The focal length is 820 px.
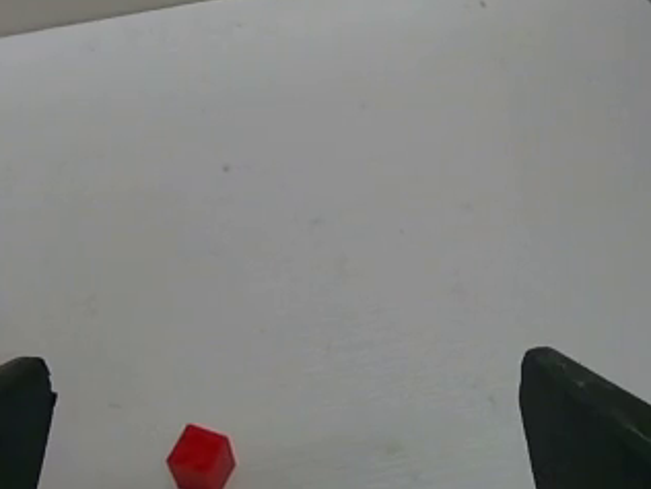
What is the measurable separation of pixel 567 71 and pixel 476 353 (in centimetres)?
20.0

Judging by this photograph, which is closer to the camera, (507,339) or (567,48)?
(507,339)

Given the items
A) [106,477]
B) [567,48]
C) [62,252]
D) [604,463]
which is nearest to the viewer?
[604,463]

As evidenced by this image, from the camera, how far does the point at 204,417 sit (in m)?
0.30

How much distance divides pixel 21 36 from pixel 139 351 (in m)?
0.28

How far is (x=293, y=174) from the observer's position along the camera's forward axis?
399mm

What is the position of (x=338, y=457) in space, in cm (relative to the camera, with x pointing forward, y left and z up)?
(28.9, -0.5, -7.6)

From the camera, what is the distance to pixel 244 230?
1.226ft

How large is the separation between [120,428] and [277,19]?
0.29 metres

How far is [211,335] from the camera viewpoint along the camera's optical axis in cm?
33.1

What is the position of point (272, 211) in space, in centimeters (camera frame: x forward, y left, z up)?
(38.0, 2.5, 1.5)

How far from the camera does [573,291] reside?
336mm

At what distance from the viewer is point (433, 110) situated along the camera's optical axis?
427 millimetres

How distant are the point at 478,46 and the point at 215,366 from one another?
253 millimetres

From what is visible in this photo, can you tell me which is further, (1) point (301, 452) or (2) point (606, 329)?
(2) point (606, 329)

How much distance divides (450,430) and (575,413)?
180mm

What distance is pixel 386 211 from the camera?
37.6cm

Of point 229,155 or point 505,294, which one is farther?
point 229,155

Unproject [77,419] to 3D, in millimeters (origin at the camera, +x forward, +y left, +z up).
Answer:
(306, 94, -67)

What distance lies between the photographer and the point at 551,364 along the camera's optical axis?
13.2 centimetres

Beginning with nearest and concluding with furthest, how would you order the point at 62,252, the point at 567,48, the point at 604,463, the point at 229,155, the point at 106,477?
the point at 604,463 → the point at 106,477 → the point at 62,252 → the point at 229,155 → the point at 567,48

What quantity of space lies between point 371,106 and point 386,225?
91 mm

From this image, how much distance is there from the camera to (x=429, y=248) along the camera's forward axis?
0.36 m
